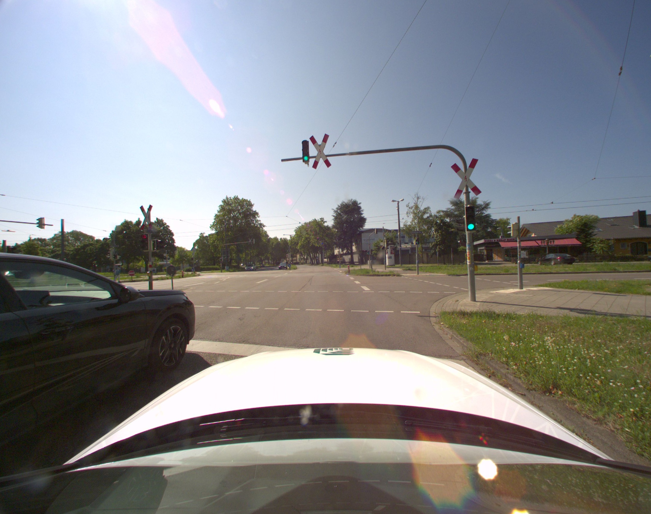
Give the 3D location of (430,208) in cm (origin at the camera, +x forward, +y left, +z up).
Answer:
(4789, -1965, 910)

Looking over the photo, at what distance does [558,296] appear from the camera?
28.5 ft

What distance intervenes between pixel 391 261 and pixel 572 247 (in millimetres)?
29202

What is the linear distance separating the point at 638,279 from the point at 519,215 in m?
6.43

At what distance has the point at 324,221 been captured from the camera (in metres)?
64.0

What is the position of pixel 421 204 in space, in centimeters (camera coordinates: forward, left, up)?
(4629, -1738, 961)

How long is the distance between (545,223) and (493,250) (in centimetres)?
1326

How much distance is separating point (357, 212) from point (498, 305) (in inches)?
2379

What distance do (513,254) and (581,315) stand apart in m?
49.0

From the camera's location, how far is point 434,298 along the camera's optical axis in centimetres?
903

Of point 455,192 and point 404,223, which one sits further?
point 404,223

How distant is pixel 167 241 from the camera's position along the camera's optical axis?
2243 inches

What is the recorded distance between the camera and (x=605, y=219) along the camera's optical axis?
4411cm

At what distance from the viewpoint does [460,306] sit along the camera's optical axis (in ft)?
24.0

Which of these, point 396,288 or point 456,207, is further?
point 456,207

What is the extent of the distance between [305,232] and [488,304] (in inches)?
2733

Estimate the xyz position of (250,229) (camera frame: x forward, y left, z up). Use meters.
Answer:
(62.38, 20.46, 6.51)

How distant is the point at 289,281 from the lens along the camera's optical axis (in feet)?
58.0

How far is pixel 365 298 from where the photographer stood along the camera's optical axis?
9.12m

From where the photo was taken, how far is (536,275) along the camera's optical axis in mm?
15322

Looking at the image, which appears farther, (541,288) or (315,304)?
(541,288)

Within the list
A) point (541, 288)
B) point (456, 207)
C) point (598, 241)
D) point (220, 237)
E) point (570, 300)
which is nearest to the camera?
point (570, 300)

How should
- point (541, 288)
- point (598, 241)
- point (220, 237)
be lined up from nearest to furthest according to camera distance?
point (541, 288) → point (598, 241) → point (220, 237)
